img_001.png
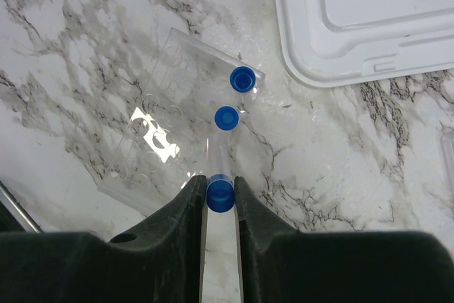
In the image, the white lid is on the right.
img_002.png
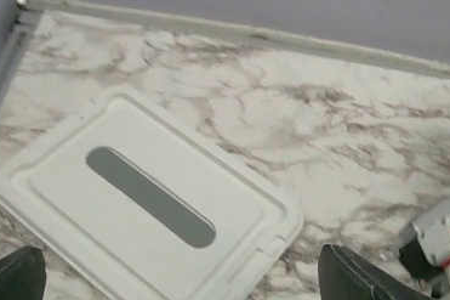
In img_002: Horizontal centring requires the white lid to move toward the right.
